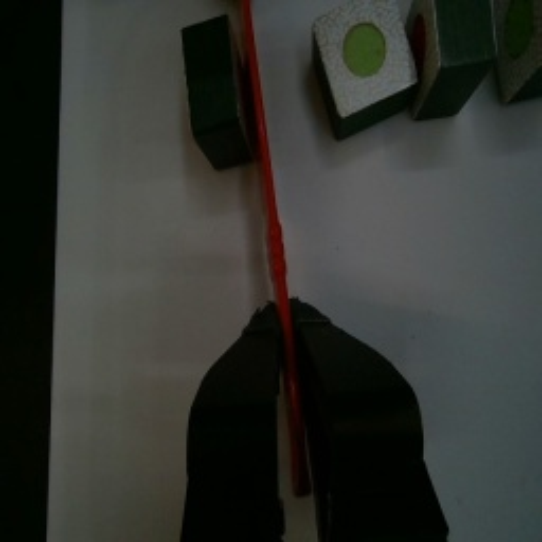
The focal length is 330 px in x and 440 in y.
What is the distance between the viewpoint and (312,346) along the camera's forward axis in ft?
0.317

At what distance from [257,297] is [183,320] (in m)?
0.037

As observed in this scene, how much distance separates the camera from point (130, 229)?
16.4 centimetres

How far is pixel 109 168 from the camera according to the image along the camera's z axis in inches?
6.60

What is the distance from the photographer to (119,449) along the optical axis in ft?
0.518

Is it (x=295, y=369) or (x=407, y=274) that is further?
(x=407, y=274)

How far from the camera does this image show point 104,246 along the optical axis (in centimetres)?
16.5

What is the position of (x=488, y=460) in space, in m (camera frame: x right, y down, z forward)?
(0.092, 0.060, 0.140)

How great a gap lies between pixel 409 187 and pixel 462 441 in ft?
0.283

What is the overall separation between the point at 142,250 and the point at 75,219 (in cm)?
3.9

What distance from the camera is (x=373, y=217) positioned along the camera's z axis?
151 millimetres

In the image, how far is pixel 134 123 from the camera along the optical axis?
16.8cm

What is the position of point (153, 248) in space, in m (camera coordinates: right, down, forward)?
(-0.059, -0.008, 0.162)

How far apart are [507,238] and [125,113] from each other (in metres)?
0.187

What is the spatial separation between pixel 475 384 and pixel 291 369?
88 mm

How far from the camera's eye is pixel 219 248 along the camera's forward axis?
15.8 centimetres

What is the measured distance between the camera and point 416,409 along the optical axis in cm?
7.3

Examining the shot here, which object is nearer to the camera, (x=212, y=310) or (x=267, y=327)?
(x=267, y=327)

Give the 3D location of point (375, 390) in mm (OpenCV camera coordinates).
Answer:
(24, 20, 76)

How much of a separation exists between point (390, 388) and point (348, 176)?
0.094 m
